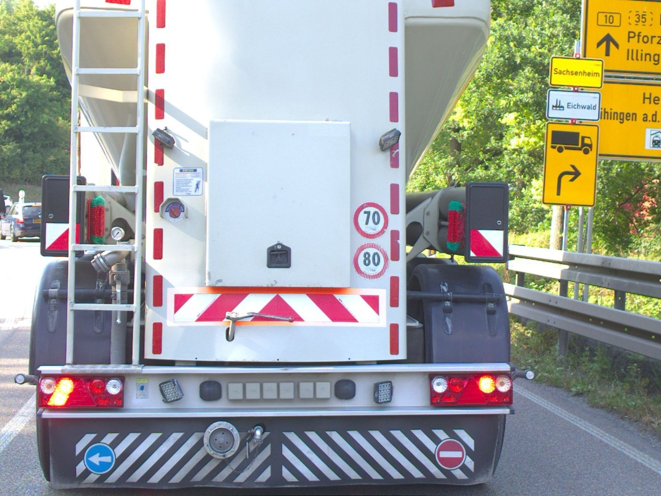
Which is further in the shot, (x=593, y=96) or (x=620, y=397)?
(x=593, y=96)

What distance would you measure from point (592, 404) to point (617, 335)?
30.8 inches

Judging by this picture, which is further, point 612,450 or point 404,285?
point 612,450

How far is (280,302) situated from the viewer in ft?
23.4

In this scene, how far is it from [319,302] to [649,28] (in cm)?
1157

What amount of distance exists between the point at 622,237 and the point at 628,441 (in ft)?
72.4

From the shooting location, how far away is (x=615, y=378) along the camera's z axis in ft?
40.9

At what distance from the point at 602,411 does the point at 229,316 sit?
4.96 m

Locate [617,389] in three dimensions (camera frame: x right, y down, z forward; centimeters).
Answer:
(248, 122, 1229)

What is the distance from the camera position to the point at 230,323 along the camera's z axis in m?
7.10

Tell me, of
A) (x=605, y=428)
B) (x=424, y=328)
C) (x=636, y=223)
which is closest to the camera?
(x=424, y=328)

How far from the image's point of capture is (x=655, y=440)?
384 inches

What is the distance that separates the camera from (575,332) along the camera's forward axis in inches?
518

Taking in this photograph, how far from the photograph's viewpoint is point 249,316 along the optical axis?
280 inches

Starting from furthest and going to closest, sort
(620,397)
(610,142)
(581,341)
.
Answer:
(610,142)
(581,341)
(620,397)

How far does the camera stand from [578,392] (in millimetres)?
12194

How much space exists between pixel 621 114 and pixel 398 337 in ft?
36.0

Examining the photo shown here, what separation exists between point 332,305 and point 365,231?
0.42 m

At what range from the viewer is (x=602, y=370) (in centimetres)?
1246

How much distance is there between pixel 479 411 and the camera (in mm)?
7158

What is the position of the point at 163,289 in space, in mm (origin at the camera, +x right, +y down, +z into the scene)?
(-846, 206, 7175)

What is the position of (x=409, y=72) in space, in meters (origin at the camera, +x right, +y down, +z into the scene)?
(0.41, -0.92, 7.46)
